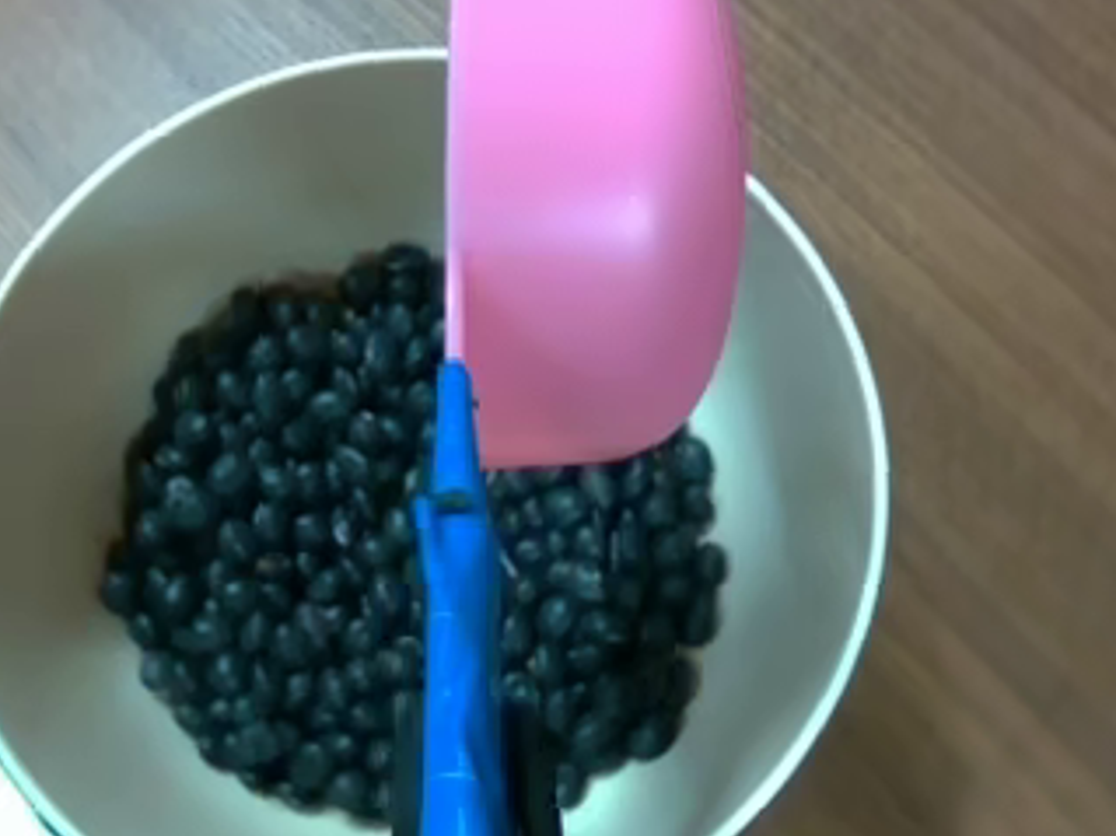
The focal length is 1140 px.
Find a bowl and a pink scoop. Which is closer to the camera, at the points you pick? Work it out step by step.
Bowl: pixel (281, 176), depth ≈ 23.7 cm
Pink scoop: pixel (599, 162), depth ≈ 12.5 cm
Depths: 12.5 < 23.7
Closer: pink scoop
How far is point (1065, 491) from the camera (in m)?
0.292
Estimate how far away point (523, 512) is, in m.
0.248
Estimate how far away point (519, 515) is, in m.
0.248
